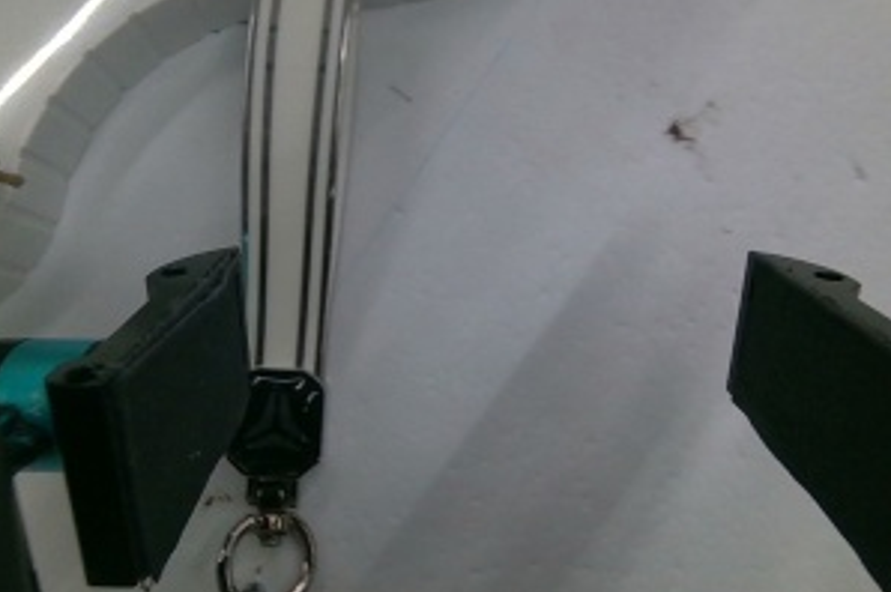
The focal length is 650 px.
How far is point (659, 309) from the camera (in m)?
0.129
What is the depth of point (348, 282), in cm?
12.7
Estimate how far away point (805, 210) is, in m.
0.134
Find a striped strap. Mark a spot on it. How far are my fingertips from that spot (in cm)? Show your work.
Where the fingertips would meet: pixel (483, 297), depth: about 11.4 cm
Striped strap: pixel (297, 165), depth: about 11.4 cm
Forward = object depth - fingertip depth = 11.4 - 11.4 = 0.0 cm
Right of the fingertips: about -3.3 cm
Down from the fingertips: about -2.3 cm
Distance = sqrt(forward^2 + right^2 + down^2) = sqrt(0.0^2 + (-3.3)^2 + (-2.3)^2) = 4.0 cm
